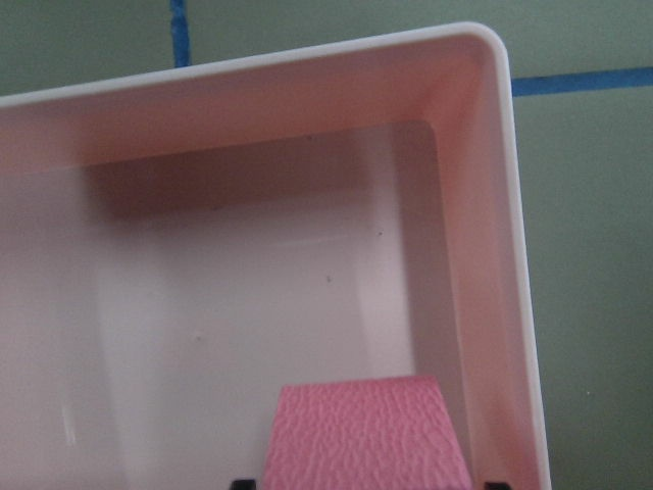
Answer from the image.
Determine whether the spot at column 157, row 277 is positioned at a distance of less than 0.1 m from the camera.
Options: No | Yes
No
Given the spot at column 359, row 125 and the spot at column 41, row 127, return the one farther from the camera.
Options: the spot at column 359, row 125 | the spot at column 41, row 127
the spot at column 359, row 125
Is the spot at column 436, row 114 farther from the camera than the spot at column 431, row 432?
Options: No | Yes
Yes
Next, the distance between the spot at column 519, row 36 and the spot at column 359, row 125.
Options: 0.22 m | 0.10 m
0.10 m
